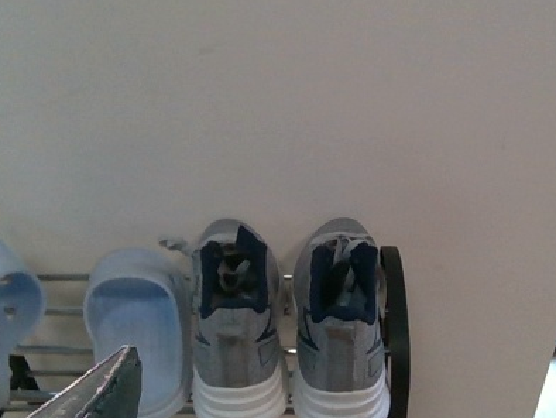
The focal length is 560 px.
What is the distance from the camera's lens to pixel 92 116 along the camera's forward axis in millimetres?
619

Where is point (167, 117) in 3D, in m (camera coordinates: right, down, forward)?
(-0.116, -0.096, 0.615)

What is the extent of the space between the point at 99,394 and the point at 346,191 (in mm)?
566

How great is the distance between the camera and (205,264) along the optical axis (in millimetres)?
513

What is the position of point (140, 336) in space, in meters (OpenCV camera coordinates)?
(-0.133, 0.125, 0.555)

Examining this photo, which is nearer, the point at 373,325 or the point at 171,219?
the point at 373,325

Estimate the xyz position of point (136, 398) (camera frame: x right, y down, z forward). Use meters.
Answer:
(-0.025, 0.033, 0.098)

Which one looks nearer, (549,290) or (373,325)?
(373,325)

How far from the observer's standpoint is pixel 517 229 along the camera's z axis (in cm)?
64.4

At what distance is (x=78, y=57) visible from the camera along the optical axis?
59.0 centimetres

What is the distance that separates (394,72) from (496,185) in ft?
0.58

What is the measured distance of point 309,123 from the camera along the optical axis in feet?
1.99

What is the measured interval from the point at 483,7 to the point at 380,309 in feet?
1.02

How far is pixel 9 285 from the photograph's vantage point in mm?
583

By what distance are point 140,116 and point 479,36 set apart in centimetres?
35.8

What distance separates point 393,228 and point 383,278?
9.5cm

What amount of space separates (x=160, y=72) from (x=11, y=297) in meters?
0.27

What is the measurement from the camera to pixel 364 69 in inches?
22.68

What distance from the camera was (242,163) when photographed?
0.63 metres

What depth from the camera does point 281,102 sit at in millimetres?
598
